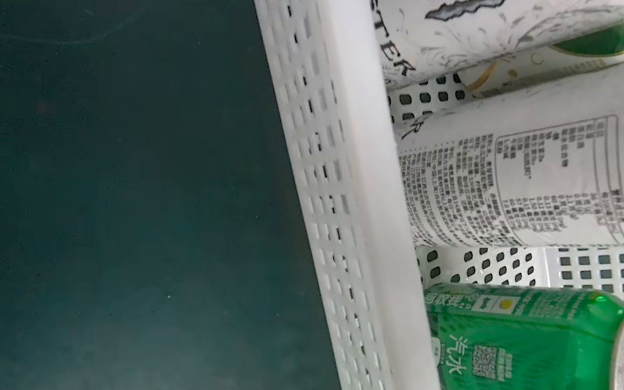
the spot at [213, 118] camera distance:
7.5 inches
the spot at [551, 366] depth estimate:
5.7 inches
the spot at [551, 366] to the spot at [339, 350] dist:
3.7 inches
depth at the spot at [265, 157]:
7.9 inches
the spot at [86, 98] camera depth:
6.8 inches
